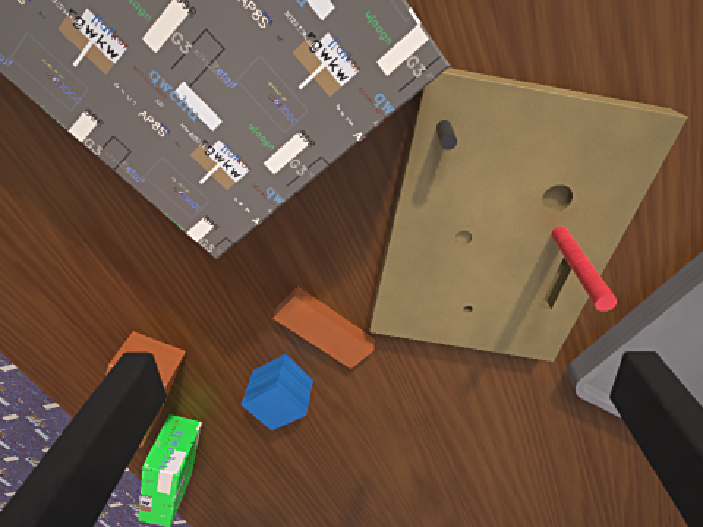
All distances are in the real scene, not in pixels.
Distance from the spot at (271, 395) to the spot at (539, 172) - 210 millimeters
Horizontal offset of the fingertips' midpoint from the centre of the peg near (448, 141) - 32 millimeters
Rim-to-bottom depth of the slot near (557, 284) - 9 millimeters
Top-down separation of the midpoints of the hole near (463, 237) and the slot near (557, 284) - 63 millimeters
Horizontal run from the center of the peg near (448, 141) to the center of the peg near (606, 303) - 85 millimeters
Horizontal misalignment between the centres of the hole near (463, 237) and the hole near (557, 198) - 50 millimeters
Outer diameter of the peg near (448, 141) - 7 millimeters
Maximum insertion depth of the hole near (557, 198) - 6 millimeters
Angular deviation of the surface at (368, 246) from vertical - 90 deg
